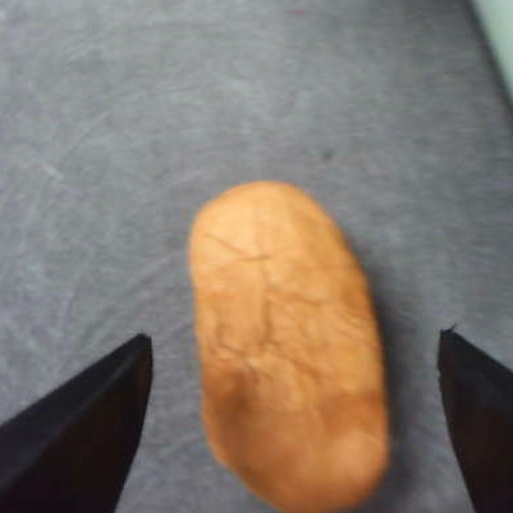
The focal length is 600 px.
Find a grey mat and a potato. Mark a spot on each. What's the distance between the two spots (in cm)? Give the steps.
Grey mat: pixel (125, 91), depth ≈ 22.6 cm
Potato: pixel (287, 345), depth ≈ 14.8 cm
Gap across the image ≈ 9.9 cm
Depth gap = 22.6 − 14.8 = 7.8 cm
Total distance = √(gap across the image² + depth gap²) = √(9.9² + 7.8²) = 12.6 cm
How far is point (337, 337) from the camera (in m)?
0.150
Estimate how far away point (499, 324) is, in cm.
20.1
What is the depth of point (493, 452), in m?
0.095
